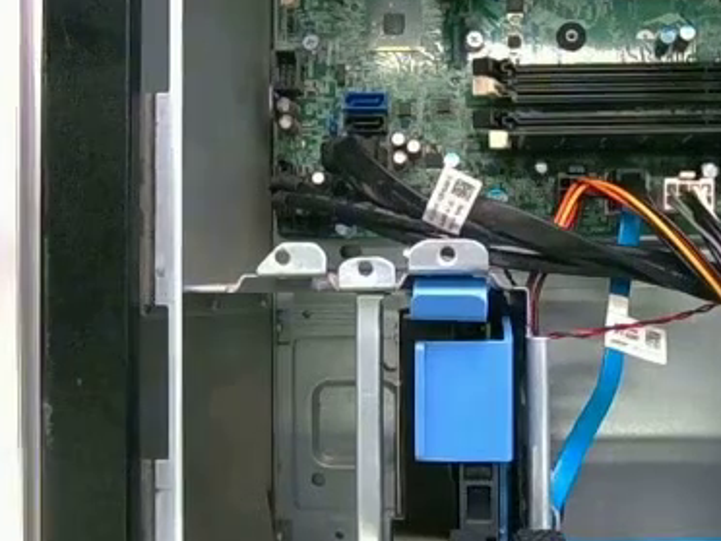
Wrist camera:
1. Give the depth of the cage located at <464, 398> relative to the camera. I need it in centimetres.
Roughly 16.5 centimetres.
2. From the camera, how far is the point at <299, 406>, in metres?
Somewhere near 0.329 metres.
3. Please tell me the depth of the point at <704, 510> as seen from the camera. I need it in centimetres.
Roughly 30.4 centimetres.
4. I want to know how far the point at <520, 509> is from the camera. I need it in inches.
It's roughly 6.8 inches from the lens.
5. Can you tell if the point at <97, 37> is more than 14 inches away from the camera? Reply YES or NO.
NO
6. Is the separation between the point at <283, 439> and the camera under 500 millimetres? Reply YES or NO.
YES
